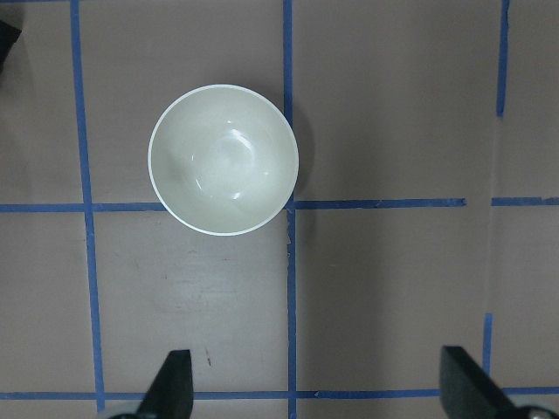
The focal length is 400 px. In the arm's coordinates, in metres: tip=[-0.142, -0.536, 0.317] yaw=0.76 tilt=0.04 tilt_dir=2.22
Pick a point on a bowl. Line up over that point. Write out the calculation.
Bowl: pixel (224, 154)
Spot straight below the gripper: (293, 238)
Error right in the picture ~ -0.079 m
Error up in the picture ~ 0.101 m
Picture right, in the arm's axes = (cos(yaw), sin(yaw)) = (cos(0.76), sin(0.76)) = (0.725, 0.689)
Picture up, in the arm's axes = (-sin(yaw), cos(yaw)) = (-0.689, 0.725)
Move = error right * picture right + error up * picture up = -0.079 * (0.725, 0.689) + 0.101 * (-0.689, 0.725) = (-0.127, 0.019) m
Goal = tip + move = (-0.142, -0.536) + (-0.127, 0.019) = (-0.269, -0.517) m
Distance to move = sqrt((-0.127)**2 + 0.019**2) = 0.128 m
Lined up already (within 0.02 m)? 0.128 >= 0.02, so no
